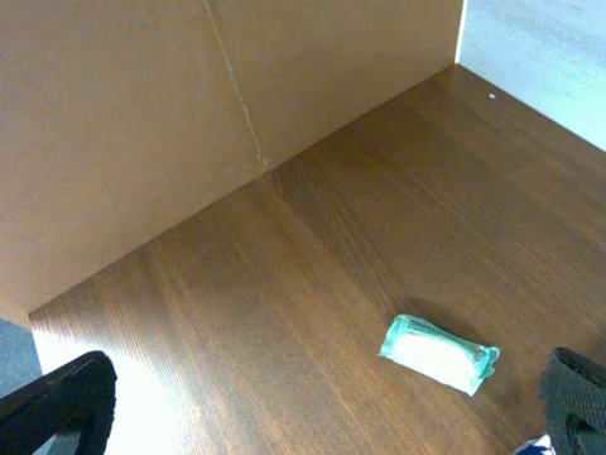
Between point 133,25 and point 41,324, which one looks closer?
point 133,25

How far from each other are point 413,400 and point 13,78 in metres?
0.510

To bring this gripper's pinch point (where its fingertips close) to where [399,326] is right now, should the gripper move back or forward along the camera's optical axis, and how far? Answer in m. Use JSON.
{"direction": "forward", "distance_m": 0.349}

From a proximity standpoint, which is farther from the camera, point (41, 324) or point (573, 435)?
point (41, 324)

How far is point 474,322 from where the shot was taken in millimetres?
469

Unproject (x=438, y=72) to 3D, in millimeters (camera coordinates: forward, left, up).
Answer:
(739, -253, 287)

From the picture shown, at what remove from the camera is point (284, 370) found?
48.4 cm

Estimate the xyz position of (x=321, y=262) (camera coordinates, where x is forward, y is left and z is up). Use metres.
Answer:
(0.559, -0.026, -0.047)

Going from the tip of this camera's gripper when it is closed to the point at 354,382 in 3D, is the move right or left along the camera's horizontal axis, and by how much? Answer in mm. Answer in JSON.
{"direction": "right", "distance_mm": 50}

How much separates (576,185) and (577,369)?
0.581m

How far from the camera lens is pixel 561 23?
531mm

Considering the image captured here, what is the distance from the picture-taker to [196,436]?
46.3 centimetres

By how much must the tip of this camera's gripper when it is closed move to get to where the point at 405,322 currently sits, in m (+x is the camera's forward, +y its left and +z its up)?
(0.349, -0.105, -0.071)

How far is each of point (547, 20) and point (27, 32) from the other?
2.050 feet

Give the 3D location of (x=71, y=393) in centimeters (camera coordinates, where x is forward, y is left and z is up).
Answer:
(7.6, 4.0, -2.9)

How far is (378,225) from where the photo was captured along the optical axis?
1.886ft

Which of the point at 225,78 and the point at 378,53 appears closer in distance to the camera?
the point at 225,78

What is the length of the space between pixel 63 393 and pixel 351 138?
64.6cm

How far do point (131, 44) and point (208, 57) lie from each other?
0.086 meters

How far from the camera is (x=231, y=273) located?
57.6 centimetres

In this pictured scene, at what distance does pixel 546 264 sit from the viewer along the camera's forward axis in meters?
0.491

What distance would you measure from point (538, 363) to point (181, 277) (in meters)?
0.464

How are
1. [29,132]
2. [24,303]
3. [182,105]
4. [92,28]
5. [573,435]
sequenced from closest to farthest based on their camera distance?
[573,435] → [92,28] → [29,132] → [182,105] → [24,303]

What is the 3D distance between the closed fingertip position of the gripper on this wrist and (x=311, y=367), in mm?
406

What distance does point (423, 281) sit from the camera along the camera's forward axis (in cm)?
51.3

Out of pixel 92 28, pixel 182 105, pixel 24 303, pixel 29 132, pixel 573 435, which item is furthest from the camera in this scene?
pixel 24 303

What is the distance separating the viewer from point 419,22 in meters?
0.636
